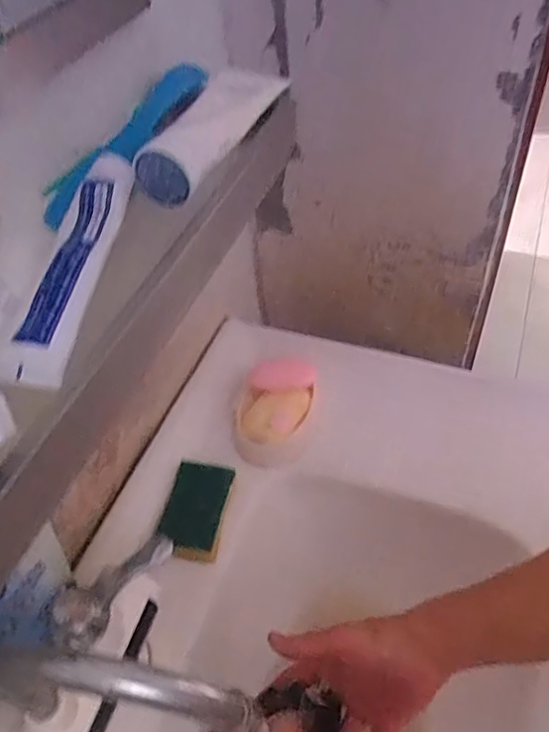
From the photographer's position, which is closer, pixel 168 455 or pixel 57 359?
pixel 57 359

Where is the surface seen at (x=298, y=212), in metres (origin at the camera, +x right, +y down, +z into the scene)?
(0.029, -0.185, 0.694)

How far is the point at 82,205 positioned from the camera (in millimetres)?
352

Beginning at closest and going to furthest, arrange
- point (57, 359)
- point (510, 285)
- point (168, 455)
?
1. point (57, 359)
2. point (168, 455)
3. point (510, 285)

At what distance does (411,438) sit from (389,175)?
29.1cm

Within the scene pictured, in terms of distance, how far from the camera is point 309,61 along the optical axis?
21.42 inches

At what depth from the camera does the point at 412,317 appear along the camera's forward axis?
0.746 metres

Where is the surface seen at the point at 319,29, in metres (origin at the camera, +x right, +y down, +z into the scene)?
(0.040, -0.301, 0.515)

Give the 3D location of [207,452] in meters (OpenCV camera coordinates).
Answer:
(-0.072, 0.094, 0.622)

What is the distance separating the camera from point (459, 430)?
658 mm

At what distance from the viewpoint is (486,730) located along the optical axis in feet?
1.527

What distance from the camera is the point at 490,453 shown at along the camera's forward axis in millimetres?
648

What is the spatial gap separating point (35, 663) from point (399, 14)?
604 millimetres

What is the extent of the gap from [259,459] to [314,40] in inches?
16.32

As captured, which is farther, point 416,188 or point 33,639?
point 416,188

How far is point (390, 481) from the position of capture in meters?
0.625

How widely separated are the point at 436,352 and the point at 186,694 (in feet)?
1.929

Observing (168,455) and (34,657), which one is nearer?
(34,657)

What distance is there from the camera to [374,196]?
0.631 m

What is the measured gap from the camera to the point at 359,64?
537 mm

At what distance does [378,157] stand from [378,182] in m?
0.029

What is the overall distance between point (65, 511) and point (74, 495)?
0.055ft

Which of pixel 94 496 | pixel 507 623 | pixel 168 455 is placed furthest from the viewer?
pixel 168 455
